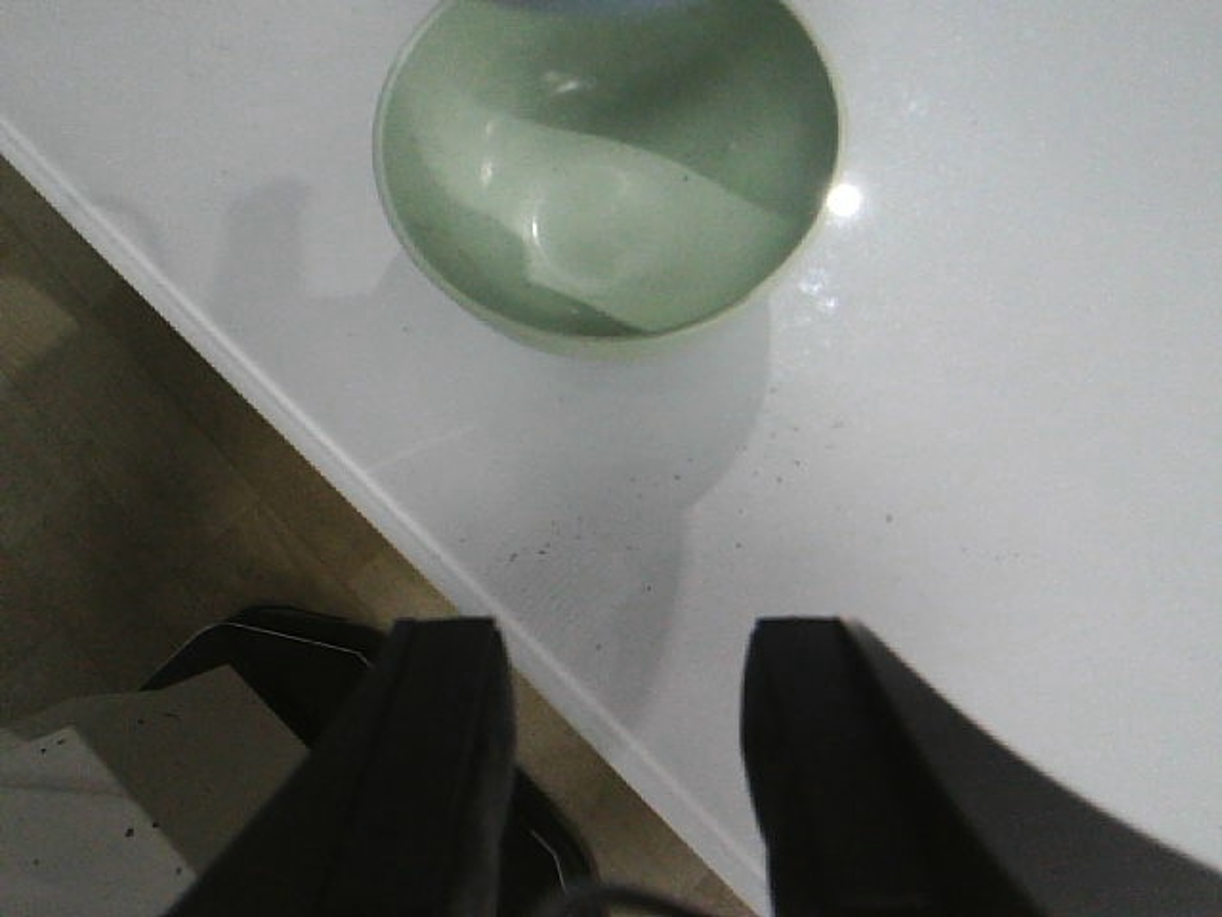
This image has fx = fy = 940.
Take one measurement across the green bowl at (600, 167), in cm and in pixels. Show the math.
Physical span ≈ 12.5 cm
Edge pixels: (377, 172), (831, 172)
Span in pixels = 831 - 377 = 454 px
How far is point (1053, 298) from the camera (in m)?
0.314
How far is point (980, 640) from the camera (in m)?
0.283
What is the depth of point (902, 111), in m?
0.338
